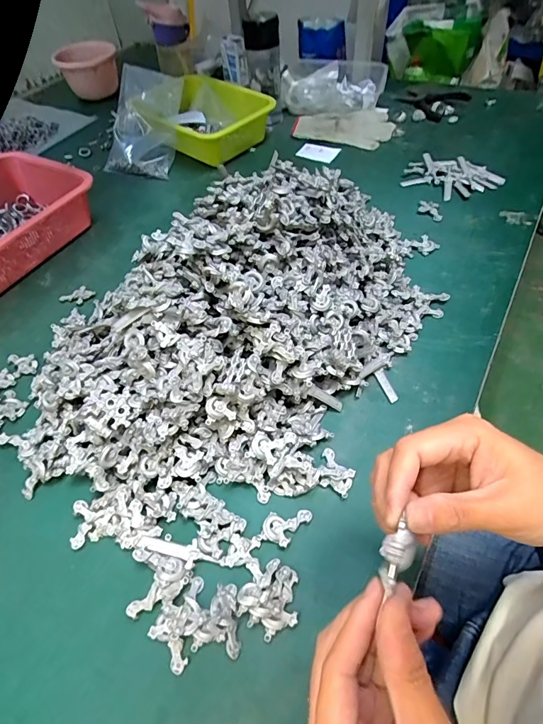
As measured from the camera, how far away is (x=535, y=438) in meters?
1.181

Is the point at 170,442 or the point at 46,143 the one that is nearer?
the point at 170,442

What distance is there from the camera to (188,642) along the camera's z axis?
317 millimetres

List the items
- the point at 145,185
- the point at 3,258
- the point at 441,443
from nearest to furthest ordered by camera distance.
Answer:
1. the point at 441,443
2. the point at 3,258
3. the point at 145,185

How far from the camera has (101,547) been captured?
36.9 cm

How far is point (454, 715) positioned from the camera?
0.342 metres

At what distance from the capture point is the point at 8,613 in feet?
1.126

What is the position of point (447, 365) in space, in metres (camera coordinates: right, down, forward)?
(0.200, 0.004, 0.460)

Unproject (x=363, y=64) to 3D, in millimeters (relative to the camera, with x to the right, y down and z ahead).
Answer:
(220, -715, 969)

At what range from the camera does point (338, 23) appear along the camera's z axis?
221.4 centimetres

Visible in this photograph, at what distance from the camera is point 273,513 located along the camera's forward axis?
0.374 m

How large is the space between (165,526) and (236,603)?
9.6cm

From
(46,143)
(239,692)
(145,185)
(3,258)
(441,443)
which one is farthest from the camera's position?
(46,143)

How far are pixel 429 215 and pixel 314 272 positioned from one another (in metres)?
0.321

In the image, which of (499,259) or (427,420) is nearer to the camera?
(427,420)

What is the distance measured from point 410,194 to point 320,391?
0.437 m

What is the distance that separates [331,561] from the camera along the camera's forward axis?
0.347m

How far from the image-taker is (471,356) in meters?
0.466

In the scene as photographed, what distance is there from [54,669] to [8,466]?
201mm

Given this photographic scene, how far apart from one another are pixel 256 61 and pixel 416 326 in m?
0.747

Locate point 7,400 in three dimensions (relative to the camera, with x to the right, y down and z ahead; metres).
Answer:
(-0.308, 0.045, 0.471)

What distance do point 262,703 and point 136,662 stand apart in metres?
0.102
